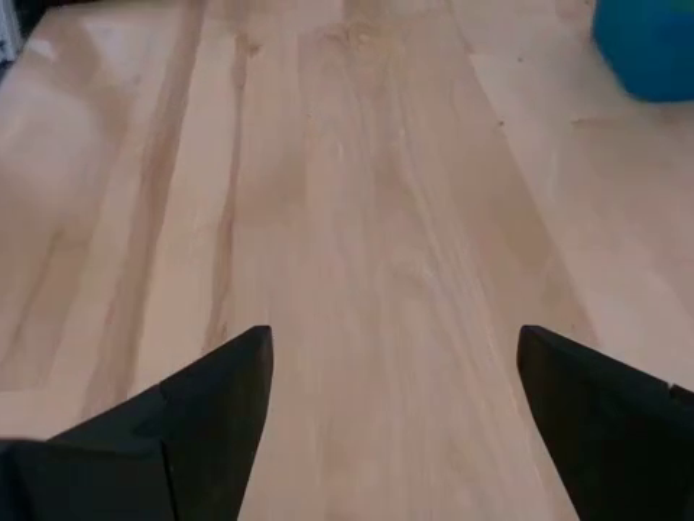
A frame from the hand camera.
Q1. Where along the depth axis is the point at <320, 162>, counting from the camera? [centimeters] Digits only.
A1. 32.4

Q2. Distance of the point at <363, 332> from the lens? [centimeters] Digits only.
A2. 24.1

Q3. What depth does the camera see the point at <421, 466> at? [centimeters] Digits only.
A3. 20.0

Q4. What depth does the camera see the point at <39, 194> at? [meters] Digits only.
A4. 0.330

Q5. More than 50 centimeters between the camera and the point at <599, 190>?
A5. no

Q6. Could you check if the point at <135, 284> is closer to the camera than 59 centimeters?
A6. yes

